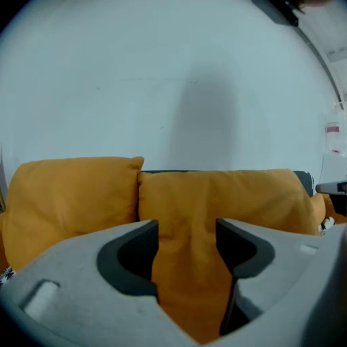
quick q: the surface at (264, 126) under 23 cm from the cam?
nope
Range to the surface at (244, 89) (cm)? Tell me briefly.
26.7 cm from the camera.
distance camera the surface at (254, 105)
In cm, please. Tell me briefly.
That's 28.1 cm.
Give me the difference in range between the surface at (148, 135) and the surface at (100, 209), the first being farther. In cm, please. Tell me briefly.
14.7 cm, approximately.
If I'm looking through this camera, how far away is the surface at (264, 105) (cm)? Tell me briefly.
27.9 cm from the camera.
